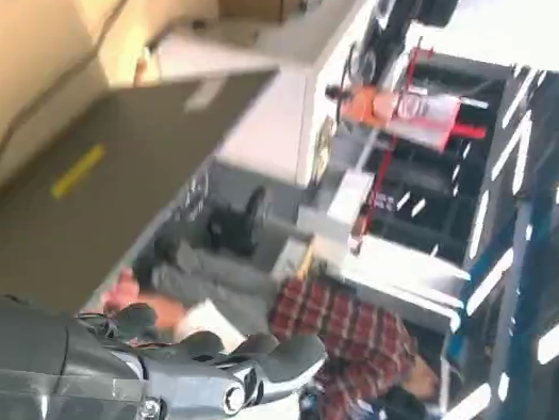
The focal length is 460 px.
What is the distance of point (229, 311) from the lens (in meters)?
2.111

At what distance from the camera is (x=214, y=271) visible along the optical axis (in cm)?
233.2

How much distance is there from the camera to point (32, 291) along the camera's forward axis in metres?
0.317

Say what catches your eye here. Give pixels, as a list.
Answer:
- laptop lid [92, 181]

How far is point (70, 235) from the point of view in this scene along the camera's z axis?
1.167 ft

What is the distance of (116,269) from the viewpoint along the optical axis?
30.9 cm

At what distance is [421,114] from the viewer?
746 millimetres

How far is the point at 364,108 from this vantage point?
75.2cm

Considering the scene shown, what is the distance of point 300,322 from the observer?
7.126 ft
